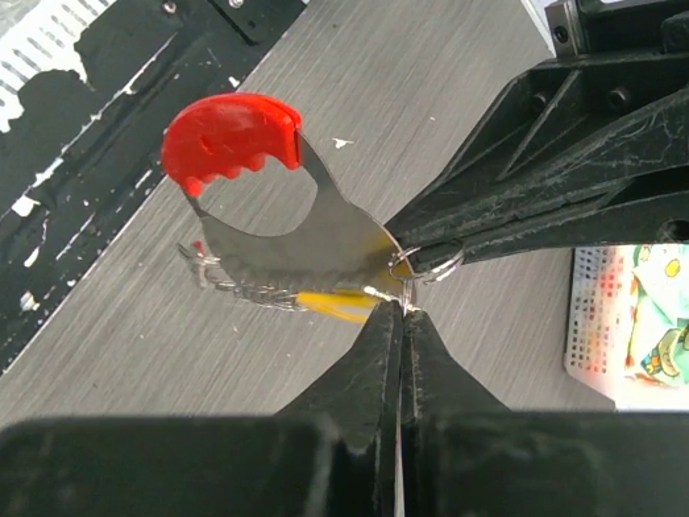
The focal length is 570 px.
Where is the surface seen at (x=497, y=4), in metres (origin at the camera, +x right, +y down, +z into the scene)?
(0.180, -0.299, 0.648)

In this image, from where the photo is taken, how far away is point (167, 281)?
1.478ft

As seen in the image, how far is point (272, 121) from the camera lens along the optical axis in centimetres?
17.1

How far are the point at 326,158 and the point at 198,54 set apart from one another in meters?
0.137

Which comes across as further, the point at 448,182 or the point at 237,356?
the point at 237,356

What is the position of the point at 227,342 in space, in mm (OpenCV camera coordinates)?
(-93, 68, 478)

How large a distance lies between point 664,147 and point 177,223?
0.378 m

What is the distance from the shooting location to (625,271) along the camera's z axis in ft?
2.139

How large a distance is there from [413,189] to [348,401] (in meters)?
0.510

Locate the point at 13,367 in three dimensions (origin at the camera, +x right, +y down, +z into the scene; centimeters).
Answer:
(-21.3, 7.1, 39.7)

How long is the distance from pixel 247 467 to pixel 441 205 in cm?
14.0

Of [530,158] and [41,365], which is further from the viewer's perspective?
[41,365]

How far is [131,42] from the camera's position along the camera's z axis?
42.6 cm

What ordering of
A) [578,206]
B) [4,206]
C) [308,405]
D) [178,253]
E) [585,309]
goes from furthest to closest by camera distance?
[585,309] > [178,253] > [4,206] > [578,206] > [308,405]

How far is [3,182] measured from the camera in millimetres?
386

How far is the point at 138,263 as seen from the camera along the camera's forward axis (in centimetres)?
43.8

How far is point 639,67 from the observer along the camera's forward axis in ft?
0.494

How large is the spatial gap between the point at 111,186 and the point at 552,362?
0.565 metres

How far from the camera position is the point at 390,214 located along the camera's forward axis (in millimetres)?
567

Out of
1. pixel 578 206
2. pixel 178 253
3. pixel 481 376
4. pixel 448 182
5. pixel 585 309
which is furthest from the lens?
pixel 585 309

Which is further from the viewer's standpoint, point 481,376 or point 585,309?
point 585,309

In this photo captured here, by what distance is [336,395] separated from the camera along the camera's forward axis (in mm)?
88

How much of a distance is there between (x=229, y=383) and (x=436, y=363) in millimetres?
402
